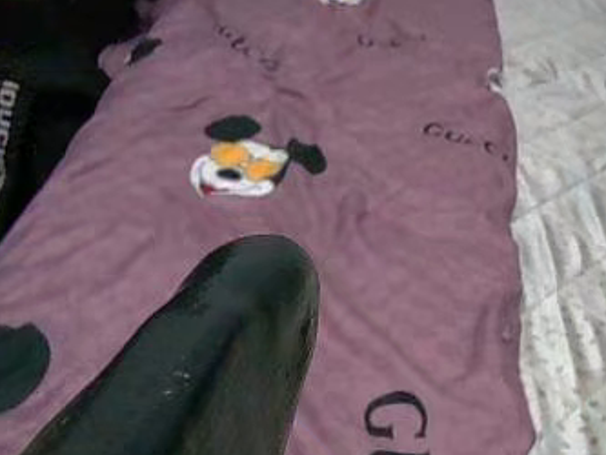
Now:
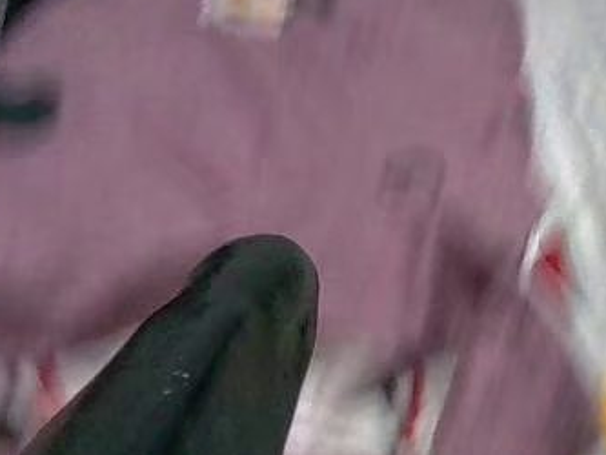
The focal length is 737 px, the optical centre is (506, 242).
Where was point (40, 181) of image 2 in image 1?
out of view
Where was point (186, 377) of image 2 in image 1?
on the gripper
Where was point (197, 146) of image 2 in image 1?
hidden
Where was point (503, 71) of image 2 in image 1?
[490, 253]
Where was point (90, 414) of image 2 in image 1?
on the gripper
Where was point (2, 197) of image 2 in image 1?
out of view
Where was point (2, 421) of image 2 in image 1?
out of view
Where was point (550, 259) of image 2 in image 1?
out of view
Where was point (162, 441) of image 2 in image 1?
on the gripper
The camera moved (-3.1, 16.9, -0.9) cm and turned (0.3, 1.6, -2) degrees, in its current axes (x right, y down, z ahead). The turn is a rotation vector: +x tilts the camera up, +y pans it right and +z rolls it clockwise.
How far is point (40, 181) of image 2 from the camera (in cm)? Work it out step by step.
Same point in image 1: out of view, so can't triangulate
Depth by eye ≈ 41.0 cm
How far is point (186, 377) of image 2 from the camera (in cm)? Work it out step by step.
Same point in image 1: it moves with the camera, so can't triangulate
Depth by eye ≈ 6.5 cm
